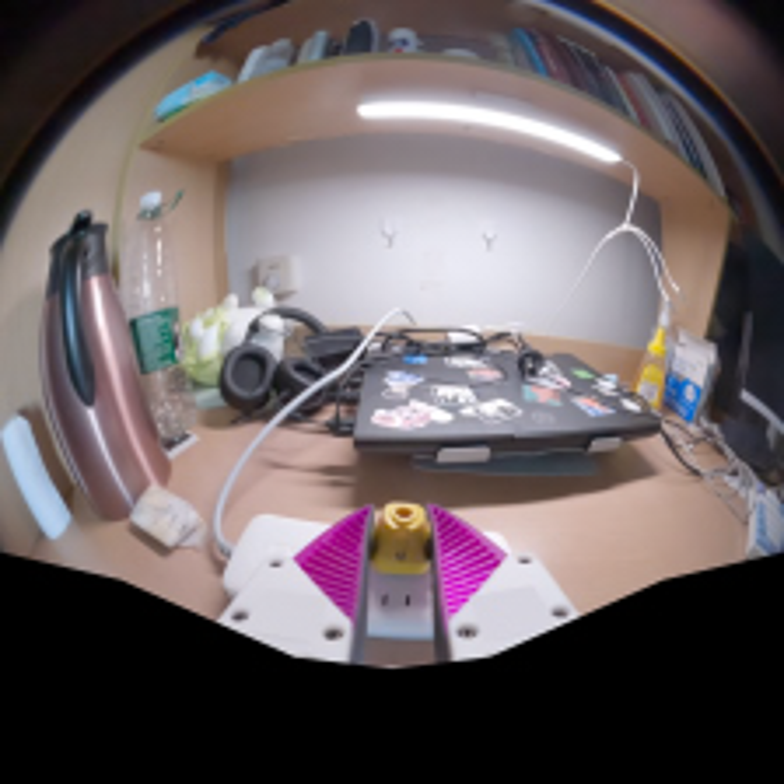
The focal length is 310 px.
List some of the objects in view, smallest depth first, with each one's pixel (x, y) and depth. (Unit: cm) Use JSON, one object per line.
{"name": "clear plastic bottle", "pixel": [148, 288], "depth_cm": 24.8}
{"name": "black laptop with stickers", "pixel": [463, 407], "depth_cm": 28.8}
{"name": "black headphones", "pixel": [250, 376], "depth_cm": 38.6}
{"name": "green plush toy", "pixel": [218, 330], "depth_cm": 40.3}

